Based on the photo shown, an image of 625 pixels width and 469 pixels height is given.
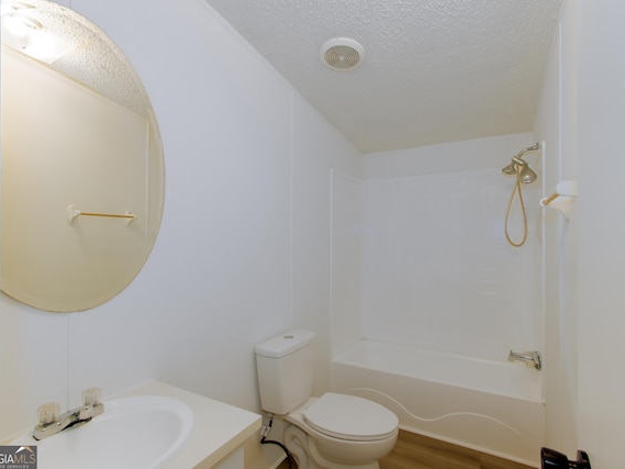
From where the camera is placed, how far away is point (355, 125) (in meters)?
2.44

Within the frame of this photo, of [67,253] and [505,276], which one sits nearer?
[67,253]

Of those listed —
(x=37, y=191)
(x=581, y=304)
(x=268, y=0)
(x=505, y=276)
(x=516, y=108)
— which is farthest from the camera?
(x=505, y=276)

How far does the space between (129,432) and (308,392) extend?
3.54ft

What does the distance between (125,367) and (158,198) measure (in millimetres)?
585

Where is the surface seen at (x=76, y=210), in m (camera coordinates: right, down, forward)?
(-0.71, -0.07, 0.95)

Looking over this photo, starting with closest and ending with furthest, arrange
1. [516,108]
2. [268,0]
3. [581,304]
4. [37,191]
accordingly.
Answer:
[581,304]
[37,191]
[268,0]
[516,108]

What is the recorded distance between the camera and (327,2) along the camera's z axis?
1.28 m

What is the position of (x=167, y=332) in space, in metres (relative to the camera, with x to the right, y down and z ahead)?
(-0.54, 0.37, 1.17)

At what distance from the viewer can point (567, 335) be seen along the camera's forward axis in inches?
47.4

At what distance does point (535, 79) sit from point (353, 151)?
145 centimetres

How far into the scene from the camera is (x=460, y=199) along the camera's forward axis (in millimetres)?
2663

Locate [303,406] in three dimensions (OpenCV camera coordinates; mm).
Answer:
(-47, 960, 1717)

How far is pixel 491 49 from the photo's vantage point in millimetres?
1511

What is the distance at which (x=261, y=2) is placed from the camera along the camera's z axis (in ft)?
4.29

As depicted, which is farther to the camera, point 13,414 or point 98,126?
point 98,126

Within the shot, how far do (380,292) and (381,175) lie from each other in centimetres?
115

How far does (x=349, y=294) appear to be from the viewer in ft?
9.14

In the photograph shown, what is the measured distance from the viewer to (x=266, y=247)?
67.5 inches

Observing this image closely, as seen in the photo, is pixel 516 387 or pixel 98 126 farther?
pixel 516 387

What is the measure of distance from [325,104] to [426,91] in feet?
2.16

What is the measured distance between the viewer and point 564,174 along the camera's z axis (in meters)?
1.24

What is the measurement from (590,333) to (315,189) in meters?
1.80
